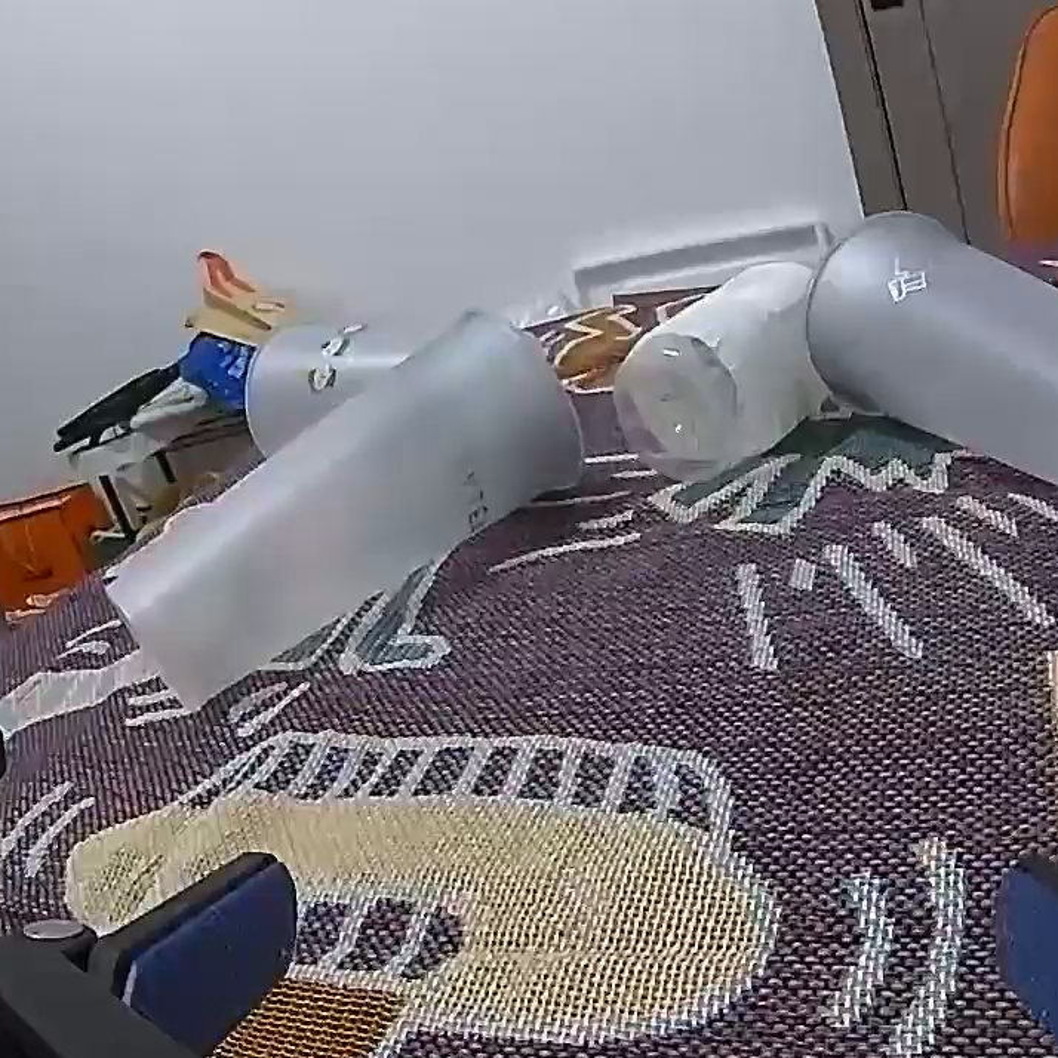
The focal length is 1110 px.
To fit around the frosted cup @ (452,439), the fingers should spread 0.069 metres.
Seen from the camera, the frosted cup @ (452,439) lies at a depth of 0.411 metres.
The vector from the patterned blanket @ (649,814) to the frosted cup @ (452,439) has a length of 0.194 metres.
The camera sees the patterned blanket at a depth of 0.272 metres.
